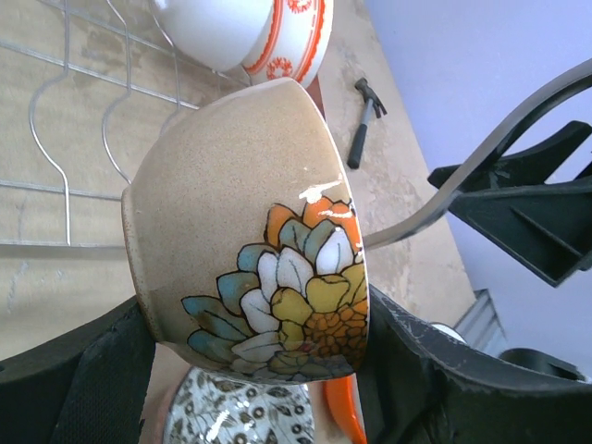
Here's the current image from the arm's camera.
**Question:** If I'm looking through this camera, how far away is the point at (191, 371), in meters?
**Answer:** About 0.272 m.

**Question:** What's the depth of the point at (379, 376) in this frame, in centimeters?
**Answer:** About 12.0 cm.

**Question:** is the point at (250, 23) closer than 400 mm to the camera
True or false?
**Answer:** True.

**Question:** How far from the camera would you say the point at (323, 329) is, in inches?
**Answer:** About 4.2 in.

